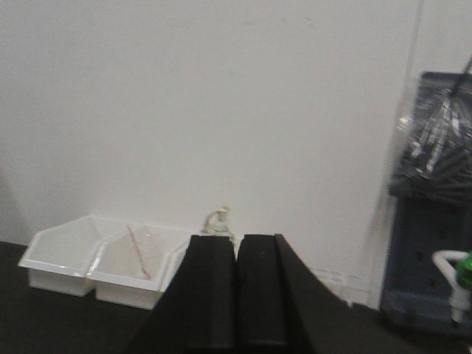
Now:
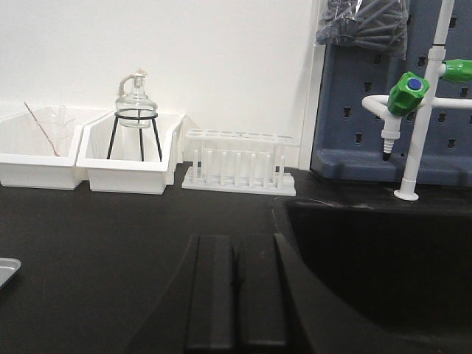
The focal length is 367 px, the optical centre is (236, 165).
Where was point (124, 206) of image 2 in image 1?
hidden
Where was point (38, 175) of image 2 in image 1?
[129, 294]
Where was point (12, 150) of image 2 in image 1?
[112, 267]
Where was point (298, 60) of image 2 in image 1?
[369, 202]
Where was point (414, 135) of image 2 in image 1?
out of view
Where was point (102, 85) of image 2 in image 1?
[191, 210]
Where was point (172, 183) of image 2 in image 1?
hidden
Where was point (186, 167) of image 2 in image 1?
hidden
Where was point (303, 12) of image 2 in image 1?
[374, 162]
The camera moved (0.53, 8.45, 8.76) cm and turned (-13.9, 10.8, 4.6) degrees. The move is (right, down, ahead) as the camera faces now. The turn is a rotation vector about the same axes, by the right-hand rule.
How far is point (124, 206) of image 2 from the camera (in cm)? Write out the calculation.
Match in image 1: hidden, so can't triangulate
Depth ≈ 61.0 cm
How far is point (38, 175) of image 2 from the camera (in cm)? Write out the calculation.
Match in image 1: (129, 294)
Lens distortion: small
Without the rotation = (129, 294) rotated by (13.9, -10.8, -4.6) degrees = (65, 216)
Shift in y = 216 − 175 = 41 px
Pixels from centre = 216 − 165 = 51 px
Depth = (focal length × move down − pixels from centre × move ahead) ÷ shift = (367 × 8.45 − 51 × 8.76) ÷ 41 = (3101.15 − 446.76) ÷ 41 = 2654.39 ÷ 41 = 64.7 cm
